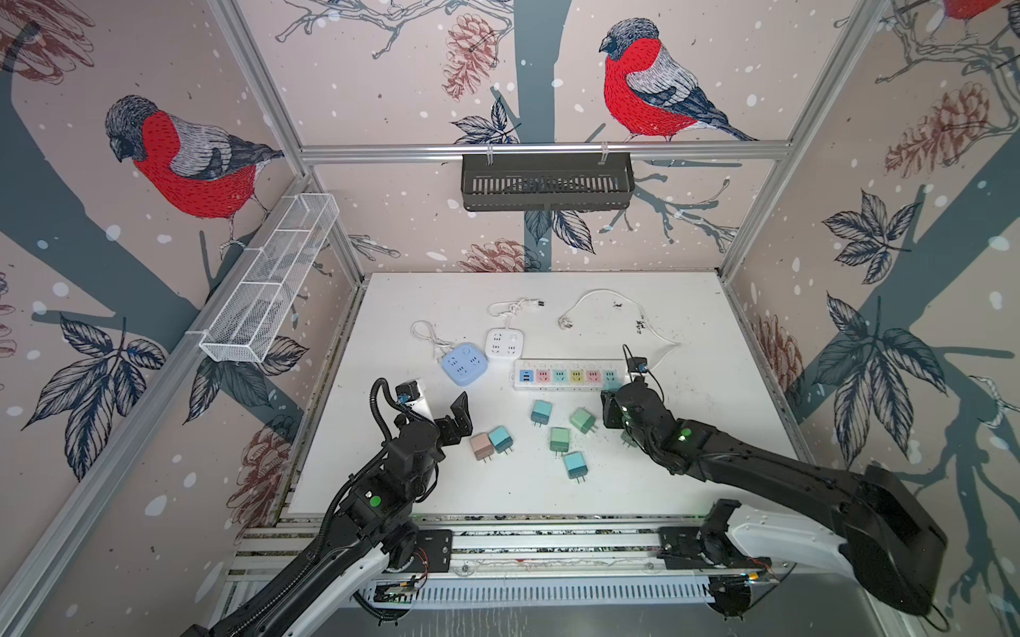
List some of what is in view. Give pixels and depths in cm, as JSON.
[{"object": "pink USB charger plug", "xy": [482, 447], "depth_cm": 86.4}, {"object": "white square power socket", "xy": [501, 342], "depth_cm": 103.9}, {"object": "blue square power socket", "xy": [466, 363], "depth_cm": 100.1}, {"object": "teal charger beside pink", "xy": [501, 439], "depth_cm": 87.1}]
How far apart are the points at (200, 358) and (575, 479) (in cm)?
73.1
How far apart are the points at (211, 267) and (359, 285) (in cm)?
55.4
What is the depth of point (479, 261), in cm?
124.5
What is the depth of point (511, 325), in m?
1.094
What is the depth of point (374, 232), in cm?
116.5
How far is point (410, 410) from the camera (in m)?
0.654
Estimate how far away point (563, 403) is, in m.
0.950
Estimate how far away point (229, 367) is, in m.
0.752
